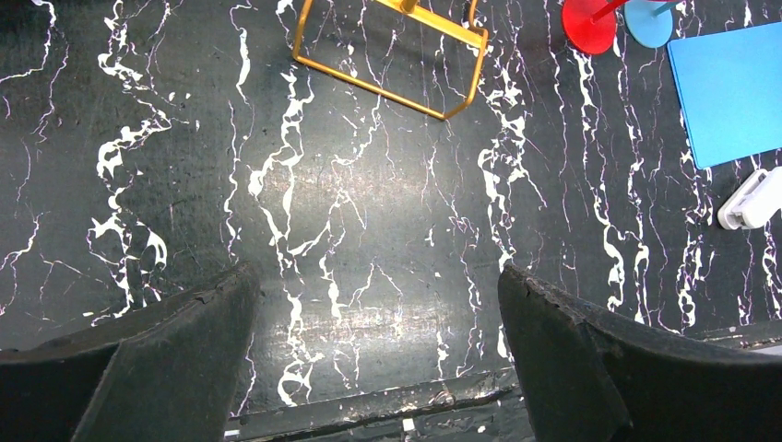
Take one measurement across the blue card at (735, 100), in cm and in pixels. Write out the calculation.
Real size ≈ 16.1 cm
Edges: (724, 32), (745, 156)
Size in the image = √((745 − 724)² + (156 − 32)²) = 126 px
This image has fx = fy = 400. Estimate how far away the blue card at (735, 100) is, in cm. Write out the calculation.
Depth = focal length × real size / size in the image = 400 × 16.1 / 126 = 51.1 cm
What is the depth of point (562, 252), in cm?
41.4
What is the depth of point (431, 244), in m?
0.370
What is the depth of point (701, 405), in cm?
5.5
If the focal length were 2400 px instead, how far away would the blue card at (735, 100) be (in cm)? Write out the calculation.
Depth = focal length × real size / size in the image = 2400 × 16.1 / 126 = 306.7 cm
